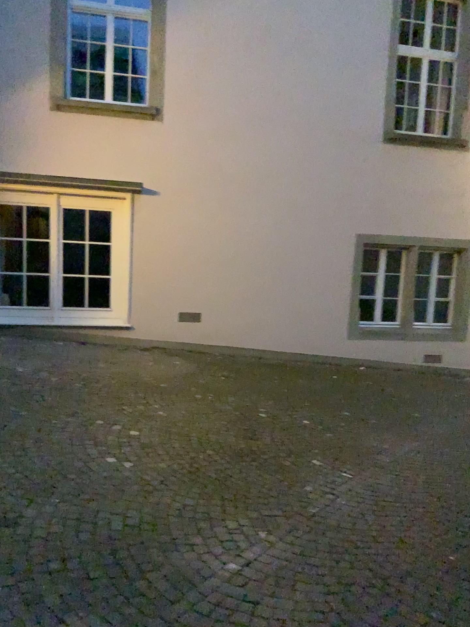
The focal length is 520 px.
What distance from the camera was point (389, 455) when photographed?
432cm

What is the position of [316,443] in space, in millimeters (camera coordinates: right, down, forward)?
(702, 1173, 4465)

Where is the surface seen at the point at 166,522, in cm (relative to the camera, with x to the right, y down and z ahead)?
(-37, 119, 288)

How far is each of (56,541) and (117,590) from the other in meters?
0.47

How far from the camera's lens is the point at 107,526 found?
2.75m

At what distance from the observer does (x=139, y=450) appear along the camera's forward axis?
3754 mm

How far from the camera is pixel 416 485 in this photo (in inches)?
146

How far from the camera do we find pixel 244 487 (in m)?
3.45

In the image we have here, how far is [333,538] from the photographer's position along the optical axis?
2.89 metres

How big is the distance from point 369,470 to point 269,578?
1716 mm

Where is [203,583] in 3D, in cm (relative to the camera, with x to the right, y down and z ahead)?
(-14, 128, 241)

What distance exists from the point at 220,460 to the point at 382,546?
1358mm

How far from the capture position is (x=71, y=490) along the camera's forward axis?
3072mm

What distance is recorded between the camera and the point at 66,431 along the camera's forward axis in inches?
153

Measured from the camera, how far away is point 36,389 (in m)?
4.68
